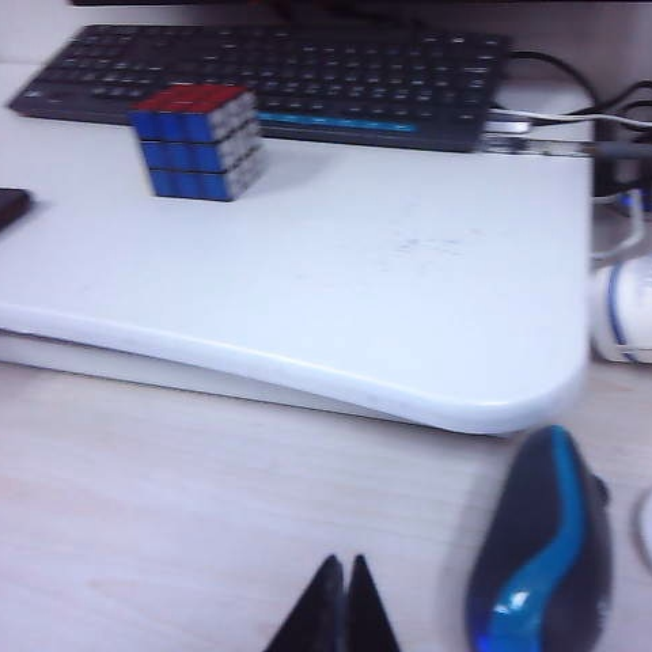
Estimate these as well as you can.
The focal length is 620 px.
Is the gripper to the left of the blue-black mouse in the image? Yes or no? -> yes
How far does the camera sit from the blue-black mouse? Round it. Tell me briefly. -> 0.19 metres, roughly.
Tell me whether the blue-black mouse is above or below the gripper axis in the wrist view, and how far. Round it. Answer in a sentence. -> Jog 0.08 metres down.
